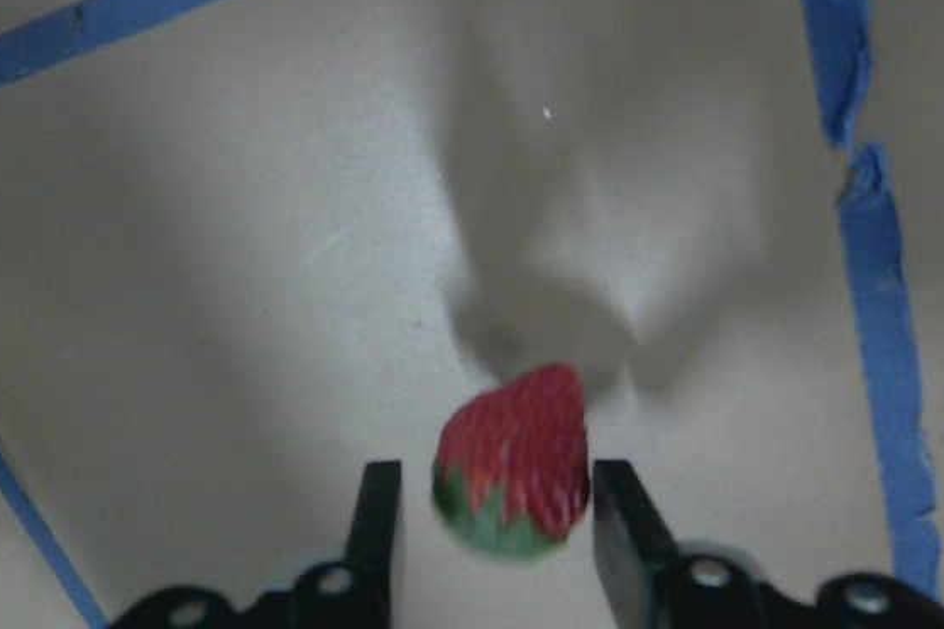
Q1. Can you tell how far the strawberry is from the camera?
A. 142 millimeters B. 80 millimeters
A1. A.

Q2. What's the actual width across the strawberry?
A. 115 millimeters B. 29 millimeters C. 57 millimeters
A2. B.

